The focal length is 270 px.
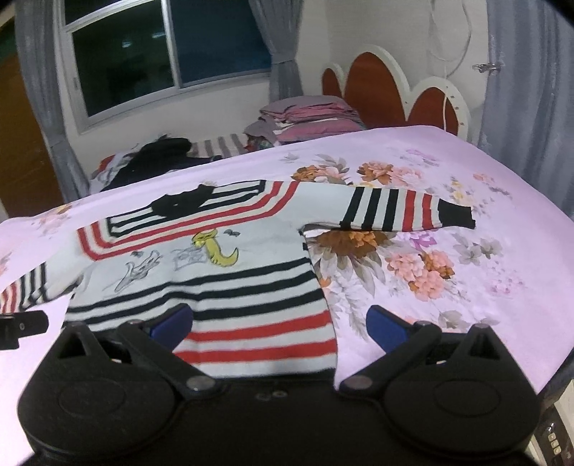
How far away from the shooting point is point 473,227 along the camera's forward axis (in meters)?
0.411

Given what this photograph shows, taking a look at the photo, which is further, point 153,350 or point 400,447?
point 153,350

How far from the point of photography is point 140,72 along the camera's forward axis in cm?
151.3

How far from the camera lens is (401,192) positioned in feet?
1.652

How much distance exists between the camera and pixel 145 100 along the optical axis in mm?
1638

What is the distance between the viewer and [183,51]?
153.4cm

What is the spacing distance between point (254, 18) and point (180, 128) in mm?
1073

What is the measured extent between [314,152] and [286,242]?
0.397 metres

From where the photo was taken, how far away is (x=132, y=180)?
48.56 inches

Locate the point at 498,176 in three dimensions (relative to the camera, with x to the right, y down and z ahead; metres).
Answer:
(0.595, -0.186, 0.536)

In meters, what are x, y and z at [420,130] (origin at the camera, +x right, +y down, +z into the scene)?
(0.493, -0.406, 0.795)

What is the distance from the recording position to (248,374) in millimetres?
271

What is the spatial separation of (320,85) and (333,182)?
1770 millimetres

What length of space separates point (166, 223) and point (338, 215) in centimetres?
34.7

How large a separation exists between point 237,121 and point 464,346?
2.164 metres

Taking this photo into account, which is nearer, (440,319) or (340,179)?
(440,319)

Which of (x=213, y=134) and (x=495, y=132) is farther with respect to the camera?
(x=213, y=134)

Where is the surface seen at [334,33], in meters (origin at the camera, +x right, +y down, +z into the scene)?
(0.406, -1.615, 1.545)

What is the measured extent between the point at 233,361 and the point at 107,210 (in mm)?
576

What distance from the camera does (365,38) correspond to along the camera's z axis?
1.251m

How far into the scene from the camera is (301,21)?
154.4 centimetres

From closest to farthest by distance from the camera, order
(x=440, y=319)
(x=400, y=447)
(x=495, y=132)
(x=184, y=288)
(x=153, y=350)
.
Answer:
(x=400, y=447) → (x=153, y=350) → (x=440, y=319) → (x=184, y=288) → (x=495, y=132)

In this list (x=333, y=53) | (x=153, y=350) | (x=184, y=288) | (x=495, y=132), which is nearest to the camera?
(x=153, y=350)
